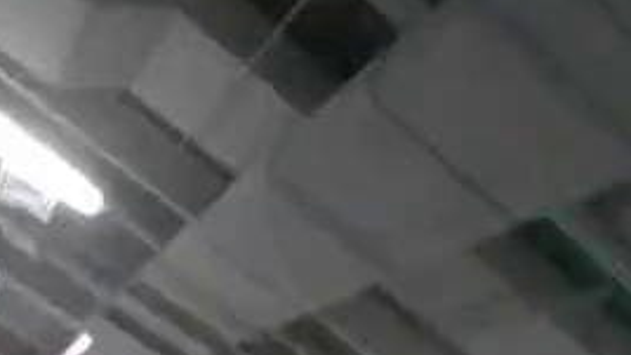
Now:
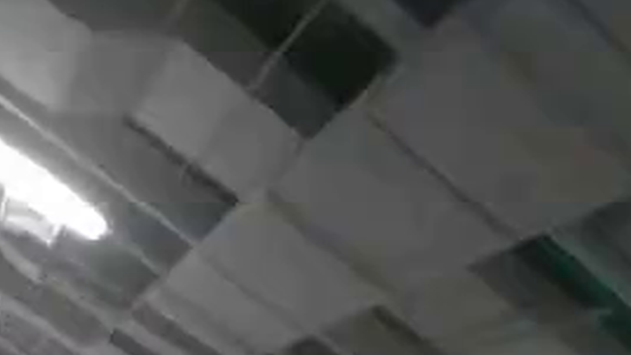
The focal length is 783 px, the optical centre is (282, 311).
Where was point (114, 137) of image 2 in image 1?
[111, 112]
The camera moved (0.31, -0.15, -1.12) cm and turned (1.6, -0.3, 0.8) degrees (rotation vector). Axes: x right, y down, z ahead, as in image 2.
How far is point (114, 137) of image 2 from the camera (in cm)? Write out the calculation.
Same point in image 1: (111, 112)
Lens distortion: small
Without the rotation = (111, 112) rotated by (-1.6, 0.3, -0.8) degrees = (114, 138)
Parallax in y = 138 − 137 = 1 px, too small to triangulate
Estimated depth ≈ 580.3 cm
